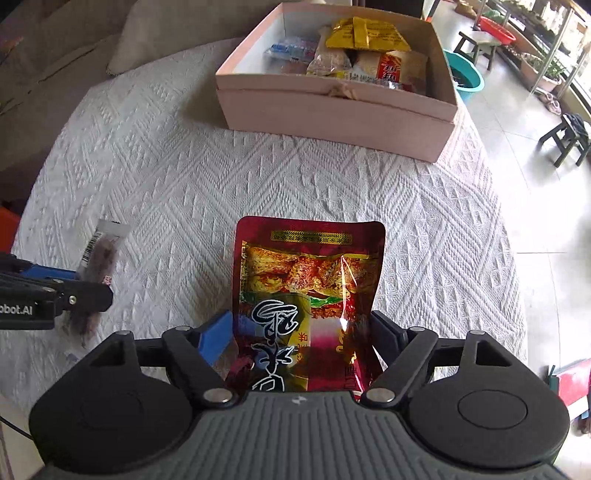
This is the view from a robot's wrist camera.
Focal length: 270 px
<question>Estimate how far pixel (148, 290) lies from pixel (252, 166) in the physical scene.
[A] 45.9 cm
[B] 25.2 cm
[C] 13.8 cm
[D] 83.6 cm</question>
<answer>C</answer>
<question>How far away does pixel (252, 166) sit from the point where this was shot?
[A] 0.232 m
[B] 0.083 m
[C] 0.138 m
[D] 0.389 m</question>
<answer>A</answer>
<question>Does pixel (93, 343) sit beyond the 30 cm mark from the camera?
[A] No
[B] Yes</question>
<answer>A</answer>
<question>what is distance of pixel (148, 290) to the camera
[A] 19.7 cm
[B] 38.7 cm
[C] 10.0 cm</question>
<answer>A</answer>
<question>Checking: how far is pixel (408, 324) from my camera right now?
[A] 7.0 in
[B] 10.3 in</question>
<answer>A</answer>
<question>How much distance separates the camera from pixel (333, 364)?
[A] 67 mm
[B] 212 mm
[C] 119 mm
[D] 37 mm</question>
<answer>C</answer>
